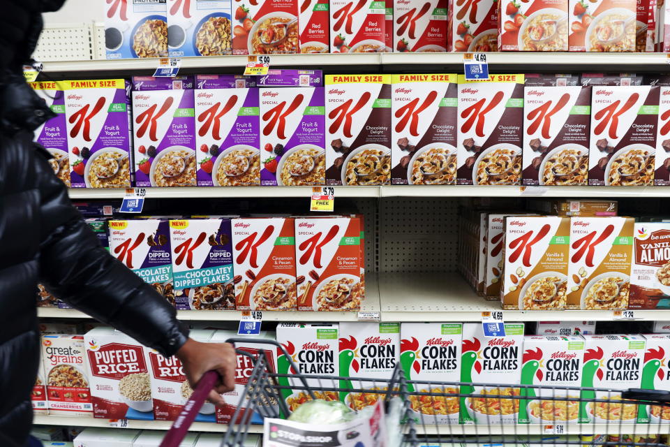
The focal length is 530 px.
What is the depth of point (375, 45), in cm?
152.6
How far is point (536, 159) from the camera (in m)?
1.50
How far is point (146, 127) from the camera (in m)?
1.53
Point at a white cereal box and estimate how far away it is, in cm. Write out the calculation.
Position in the image: (491, 371)
Edges: (486, 422), (505, 323)
Span in pixels = √((505 − 486)² + (422 − 323)²) = 101 px
Actual span ≈ 29.4 cm
Depth = focal length × actual span / span in pixels = 530 × 29.4 / 101 = 154.3 cm
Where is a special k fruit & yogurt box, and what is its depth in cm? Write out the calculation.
Position in the image: (227, 133)
Edges: (221, 75), (231, 185)
Span in pixels = √((231 − 221)² + (185 − 75)²) = 110 px
Actual span ≈ 31.6 cm
Depth = focal length × actual span / span in pixels = 530 × 31.6 / 110 = 152.3 cm
